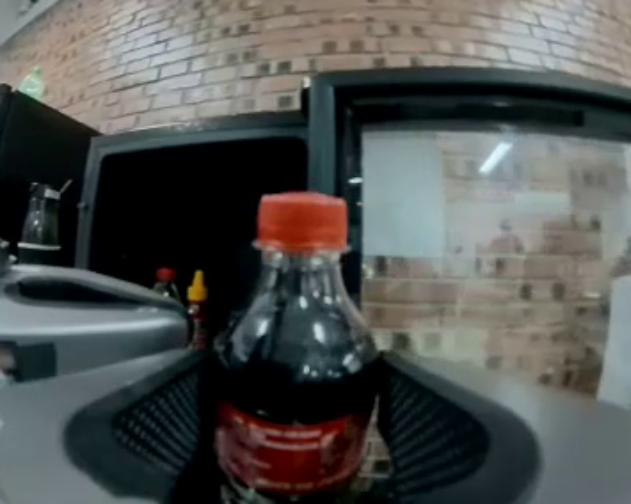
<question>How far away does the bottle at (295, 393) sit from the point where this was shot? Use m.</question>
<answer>Around 0.071 m.</answer>
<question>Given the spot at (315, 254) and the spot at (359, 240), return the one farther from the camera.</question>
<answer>The spot at (359, 240) is more distant.</answer>
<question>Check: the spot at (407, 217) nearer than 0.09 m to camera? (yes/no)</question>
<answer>No</answer>
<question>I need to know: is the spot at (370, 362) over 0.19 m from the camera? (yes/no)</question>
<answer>No</answer>
